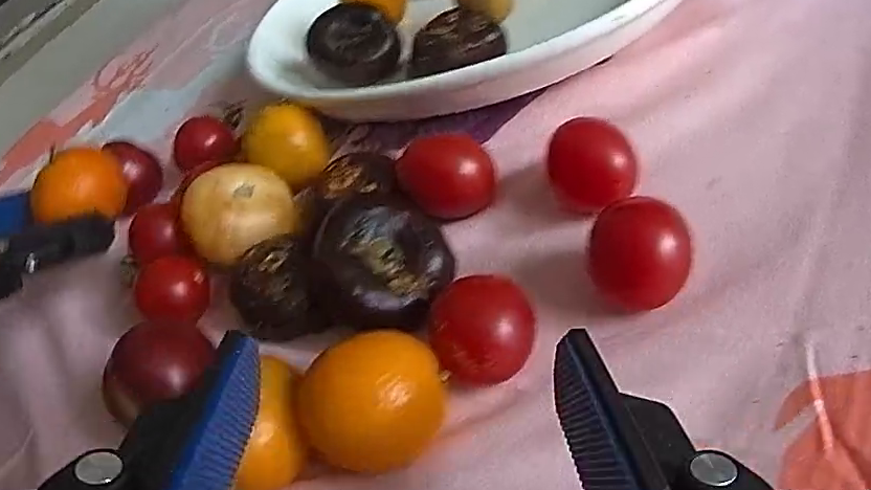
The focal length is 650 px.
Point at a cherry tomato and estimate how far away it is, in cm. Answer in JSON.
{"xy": [641, 240], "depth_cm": 15.6}
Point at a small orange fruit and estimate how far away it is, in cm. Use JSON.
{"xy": [82, 178], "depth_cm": 25.2}
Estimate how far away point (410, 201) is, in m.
0.219
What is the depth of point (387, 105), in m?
0.246
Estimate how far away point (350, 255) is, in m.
0.191
